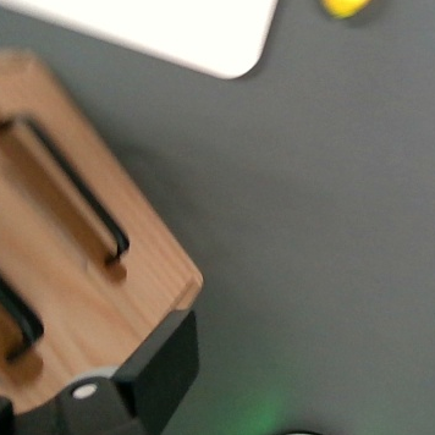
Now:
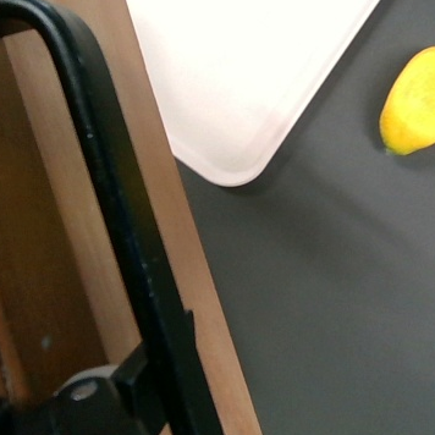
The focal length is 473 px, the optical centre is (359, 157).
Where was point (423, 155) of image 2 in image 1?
[363, 14]
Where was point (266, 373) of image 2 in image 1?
[301, 195]
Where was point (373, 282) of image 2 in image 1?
[354, 113]
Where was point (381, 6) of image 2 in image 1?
out of view
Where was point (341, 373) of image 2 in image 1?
[350, 180]
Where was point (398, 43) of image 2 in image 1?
out of view
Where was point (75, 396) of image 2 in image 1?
on the gripper
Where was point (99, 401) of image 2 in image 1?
on the gripper
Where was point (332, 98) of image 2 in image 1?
out of view
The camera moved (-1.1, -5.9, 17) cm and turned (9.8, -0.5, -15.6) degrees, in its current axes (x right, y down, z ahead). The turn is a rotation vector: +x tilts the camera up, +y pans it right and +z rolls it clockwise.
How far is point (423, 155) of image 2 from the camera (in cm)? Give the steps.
Match in image 1: (363, 14)
Lens distortion: small
Without the rotation = (363, 14) rotated by (-9.8, 0.5, 15.6) degrees = (393, 104)
Disparity in y = 104 − 155 = -51 px
Pixels from centre = 104 − 157 = -53 px
Depth = (focal length × move down − pixels from centre × move ahead) ÷ disparity = (473 × (-5.9) − (-53) × 17) ÷ (-51) = (-2790.7 − (-901)) ÷ (-51) = -1889.7 ÷ (-51) = 37.1 cm
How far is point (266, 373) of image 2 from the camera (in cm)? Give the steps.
Match in image 1: (301, 195)
Lens distortion: small
Without the rotation = (301, 195) rotated by (-9.8, 0.5, 15.6) degrees = (284, 260)
Disparity in y = 260 − 373 = -113 px
Pixels from centre = 260 − 157 = 103 px
Depth = (focal length × move down − pixels from centre × move ahead) ÷ disparity = (473 × (-5.9) − 103 × 17) ÷ (-113) = (-2790.7 − 1751) ÷ (-113) = -4541.7 ÷ (-113) = 40.2 cm
